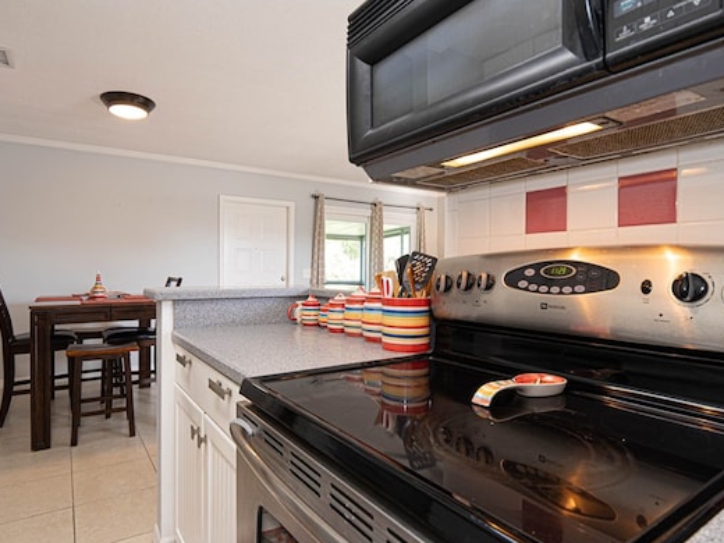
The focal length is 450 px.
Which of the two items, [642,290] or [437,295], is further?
[437,295]

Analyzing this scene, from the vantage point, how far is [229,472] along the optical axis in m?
1.09

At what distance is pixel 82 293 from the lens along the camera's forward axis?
14.1 feet

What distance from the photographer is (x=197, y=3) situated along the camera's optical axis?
215 centimetres

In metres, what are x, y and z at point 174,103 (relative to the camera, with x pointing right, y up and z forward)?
(-1.43, 1.27, 3.35)

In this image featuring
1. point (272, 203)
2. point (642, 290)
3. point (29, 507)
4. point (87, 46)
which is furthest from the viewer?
point (272, 203)

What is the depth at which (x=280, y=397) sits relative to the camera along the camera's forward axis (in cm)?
79

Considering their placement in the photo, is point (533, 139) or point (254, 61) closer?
point (533, 139)

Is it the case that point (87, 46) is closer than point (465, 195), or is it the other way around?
point (465, 195)

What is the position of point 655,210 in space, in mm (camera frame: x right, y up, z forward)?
(578, 119, 916)

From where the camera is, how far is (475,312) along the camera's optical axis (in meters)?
1.12

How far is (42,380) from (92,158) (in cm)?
260

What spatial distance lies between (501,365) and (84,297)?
12.0 feet

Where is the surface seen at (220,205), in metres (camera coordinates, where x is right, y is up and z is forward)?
(-1.64, 0.76, 5.10)

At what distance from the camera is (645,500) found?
442 millimetres

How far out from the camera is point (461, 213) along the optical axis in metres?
1.32

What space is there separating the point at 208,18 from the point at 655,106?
227cm

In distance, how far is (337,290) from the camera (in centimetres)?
191

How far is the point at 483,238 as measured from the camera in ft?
4.11

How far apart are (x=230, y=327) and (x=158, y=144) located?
10.9 ft

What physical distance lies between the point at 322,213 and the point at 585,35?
5127 mm

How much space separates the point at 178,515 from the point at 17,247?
12.2ft

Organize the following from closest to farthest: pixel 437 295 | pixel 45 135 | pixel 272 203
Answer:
pixel 437 295 → pixel 45 135 → pixel 272 203
